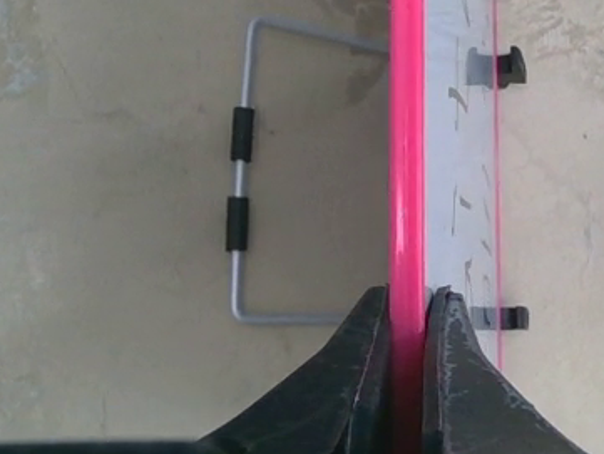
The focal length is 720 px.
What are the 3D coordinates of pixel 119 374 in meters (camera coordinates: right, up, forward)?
(-0.077, -0.064, 0.343)

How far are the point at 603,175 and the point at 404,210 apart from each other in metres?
0.399

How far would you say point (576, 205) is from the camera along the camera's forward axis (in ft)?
1.503

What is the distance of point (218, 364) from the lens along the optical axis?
0.360 meters

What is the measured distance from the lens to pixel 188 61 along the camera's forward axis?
1.197 ft

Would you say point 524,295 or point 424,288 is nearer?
point 424,288

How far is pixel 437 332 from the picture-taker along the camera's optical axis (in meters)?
0.114

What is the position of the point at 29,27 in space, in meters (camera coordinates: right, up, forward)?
(-0.116, 0.088, 0.339)

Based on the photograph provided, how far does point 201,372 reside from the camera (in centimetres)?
35.7

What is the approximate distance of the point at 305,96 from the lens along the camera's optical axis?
0.388 metres

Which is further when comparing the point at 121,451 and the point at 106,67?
the point at 106,67

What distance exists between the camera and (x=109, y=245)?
34.6cm

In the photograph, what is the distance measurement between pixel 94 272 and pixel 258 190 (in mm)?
84

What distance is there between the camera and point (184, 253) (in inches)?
14.09

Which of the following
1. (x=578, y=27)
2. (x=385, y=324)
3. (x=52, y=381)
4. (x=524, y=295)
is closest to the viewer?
(x=385, y=324)

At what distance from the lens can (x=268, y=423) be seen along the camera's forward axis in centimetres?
8.4

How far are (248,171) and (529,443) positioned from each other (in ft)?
1.008

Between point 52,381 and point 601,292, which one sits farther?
point 601,292

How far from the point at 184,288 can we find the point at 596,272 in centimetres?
27.1

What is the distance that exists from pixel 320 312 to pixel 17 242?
14.2 cm

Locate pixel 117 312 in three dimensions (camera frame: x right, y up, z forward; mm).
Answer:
(-79, -37, 345)

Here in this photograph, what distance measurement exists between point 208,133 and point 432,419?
0.976 feet

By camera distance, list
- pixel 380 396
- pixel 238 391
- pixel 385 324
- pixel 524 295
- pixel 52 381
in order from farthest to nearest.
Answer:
pixel 524 295
pixel 238 391
pixel 52 381
pixel 385 324
pixel 380 396
